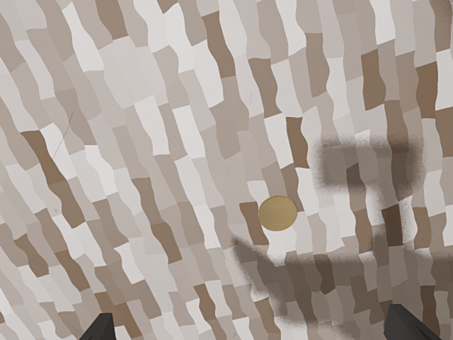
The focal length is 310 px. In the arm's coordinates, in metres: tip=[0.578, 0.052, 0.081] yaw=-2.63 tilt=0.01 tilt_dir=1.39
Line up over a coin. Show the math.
Coin: pixel (277, 213)
Where the gripper would land: (234, 188)
Offset right in the picture ≈ 0.027 m
Offset up in the picture ≈ -0.017 m
Picture right, in the arm's axes = (cos(yaw), sin(yaw)) = (cos(-2.63), sin(-2.63)) = (-0.872, -0.490)
Picture up, in the arm's axes = (-sin(yaw), cos(yaw)) = (0.490, -0.872)
Move = offset right · picture right + offset up · picture up = 0.027 · (-0.872, -0.490) + (-0.017) · (0.490, -0.872) = (-0.032, 0.002) m
Target = tip + move = (0.578, 0.052) + (-0.032, 0.002) = (0.546, 0.054) m
Distance to move = √((-0.032)² + 0.002²) = 0.032 m
Lined up before the move (within 0.02 m)? 0.032 ≥ 0.02, so no
